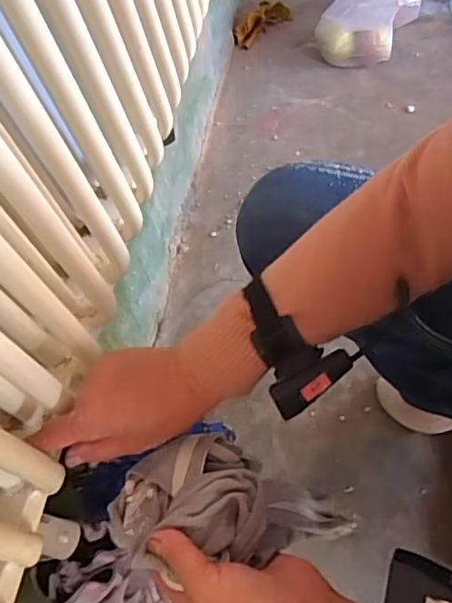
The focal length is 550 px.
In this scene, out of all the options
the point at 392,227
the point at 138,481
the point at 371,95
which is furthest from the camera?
the point at 371,95

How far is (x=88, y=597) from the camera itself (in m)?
0.642

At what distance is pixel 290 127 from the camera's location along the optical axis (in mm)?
1159

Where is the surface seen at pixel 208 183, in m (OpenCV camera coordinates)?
(-0.034, -0.243, 1.106)

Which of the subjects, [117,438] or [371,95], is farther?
[371,95]

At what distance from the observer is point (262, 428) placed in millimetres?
856

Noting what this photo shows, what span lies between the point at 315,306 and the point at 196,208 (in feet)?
2.334

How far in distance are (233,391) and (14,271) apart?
18.6 cm

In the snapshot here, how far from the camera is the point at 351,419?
85.5cm

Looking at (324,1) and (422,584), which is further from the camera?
(324,1)

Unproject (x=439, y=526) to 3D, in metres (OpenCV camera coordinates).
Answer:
(0.293, 0.299, 0.775)

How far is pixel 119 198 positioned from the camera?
562 millimetres

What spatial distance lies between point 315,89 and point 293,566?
104.1 centimetres

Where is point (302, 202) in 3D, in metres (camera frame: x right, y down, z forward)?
(0.072, -0.094, 0.501)

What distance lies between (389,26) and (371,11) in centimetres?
9.6

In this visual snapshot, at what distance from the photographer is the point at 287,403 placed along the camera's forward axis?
0.451 metres

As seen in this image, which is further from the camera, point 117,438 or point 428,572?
point 117,438

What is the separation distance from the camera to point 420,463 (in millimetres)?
813

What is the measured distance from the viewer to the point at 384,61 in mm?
1195

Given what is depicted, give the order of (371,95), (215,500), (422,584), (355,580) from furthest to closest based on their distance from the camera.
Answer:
(371,95) → (355,580) → (215,500) → (422,584)

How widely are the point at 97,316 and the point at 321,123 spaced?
785mm

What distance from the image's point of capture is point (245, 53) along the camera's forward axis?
1269 millimetres

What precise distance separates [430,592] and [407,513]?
487 millimetres
